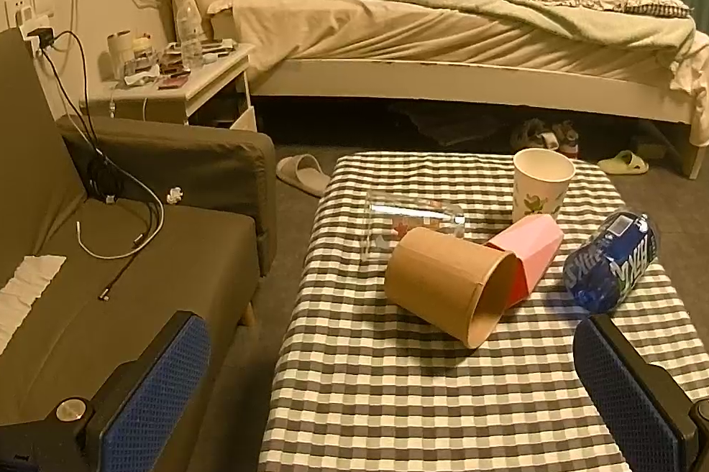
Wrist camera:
what's the camera-frame offset from the brown paper tub at pixel x=449, y=281 to the blue bottle at pixel x=608, y=264 (left/right, up/down, forward/back)? Report lengths in mm. No need to be exact.
148mm right, then 4mm up, then 21mm forward
At a 130mm opening, is the brown paper tub at pixel x=449, y=281 narrow enough for the gripper fingers? Yes or no?
Yes
